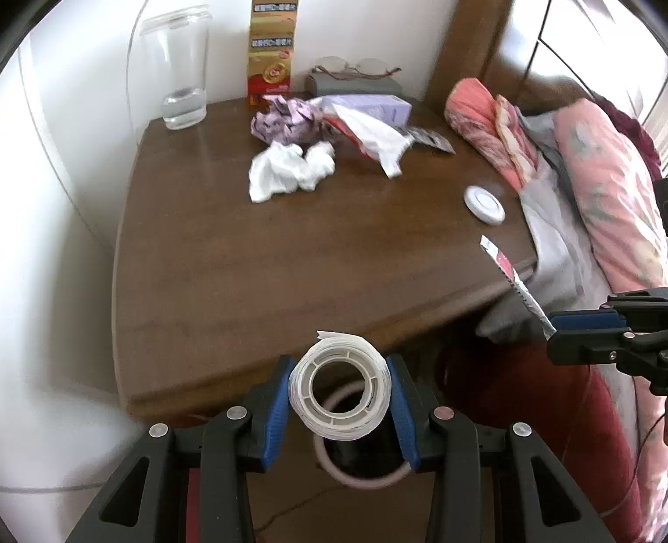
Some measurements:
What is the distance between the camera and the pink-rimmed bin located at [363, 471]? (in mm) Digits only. 332
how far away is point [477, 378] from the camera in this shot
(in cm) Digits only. 37.7
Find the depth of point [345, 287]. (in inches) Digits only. 7.3
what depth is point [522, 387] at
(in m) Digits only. 0.264
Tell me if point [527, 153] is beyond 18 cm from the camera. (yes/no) yes
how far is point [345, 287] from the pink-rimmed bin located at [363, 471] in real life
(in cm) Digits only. 33.4
